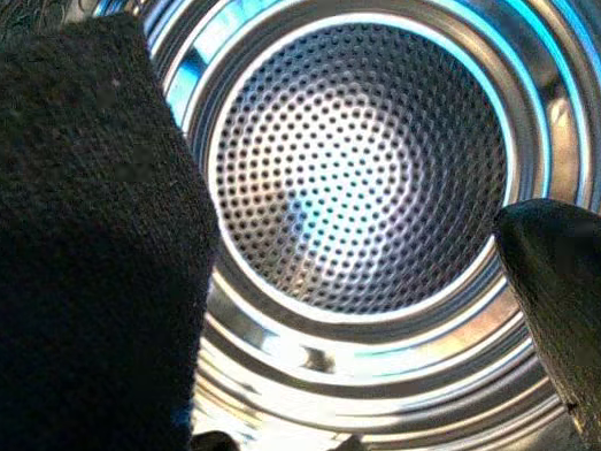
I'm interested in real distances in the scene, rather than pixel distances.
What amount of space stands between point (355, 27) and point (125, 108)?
44.5 cm

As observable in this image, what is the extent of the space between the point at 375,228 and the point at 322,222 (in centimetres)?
5.7

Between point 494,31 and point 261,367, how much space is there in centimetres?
39.6

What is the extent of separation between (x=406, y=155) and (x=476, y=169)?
0.071 meters

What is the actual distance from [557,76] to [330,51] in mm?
212

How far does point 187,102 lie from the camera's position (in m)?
0.462

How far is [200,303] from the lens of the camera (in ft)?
0.290

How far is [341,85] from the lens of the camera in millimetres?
480

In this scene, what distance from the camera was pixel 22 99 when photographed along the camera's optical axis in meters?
0.056

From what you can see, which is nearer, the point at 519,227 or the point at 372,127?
the point at 519,227

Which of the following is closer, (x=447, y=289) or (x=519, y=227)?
(x=519, y=227)

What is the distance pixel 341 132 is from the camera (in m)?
0.490

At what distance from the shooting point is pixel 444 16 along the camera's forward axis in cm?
44.5

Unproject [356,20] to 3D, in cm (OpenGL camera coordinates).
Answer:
(5.5, 20.3, -46.2)

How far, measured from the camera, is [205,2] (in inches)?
17.20

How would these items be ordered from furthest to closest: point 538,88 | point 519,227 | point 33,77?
point 538,88, point 519,227, point 33,77

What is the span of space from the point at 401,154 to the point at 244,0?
219 mm

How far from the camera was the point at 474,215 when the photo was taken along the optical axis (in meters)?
0.482

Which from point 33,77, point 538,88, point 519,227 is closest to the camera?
point 33,77

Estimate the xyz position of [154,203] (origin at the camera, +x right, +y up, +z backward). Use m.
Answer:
(-0.023, 0.004, -0.073)

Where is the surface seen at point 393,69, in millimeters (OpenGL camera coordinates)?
(93, 157, -472)

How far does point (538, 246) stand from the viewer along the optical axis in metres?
0.083

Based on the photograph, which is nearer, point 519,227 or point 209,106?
point 519,227
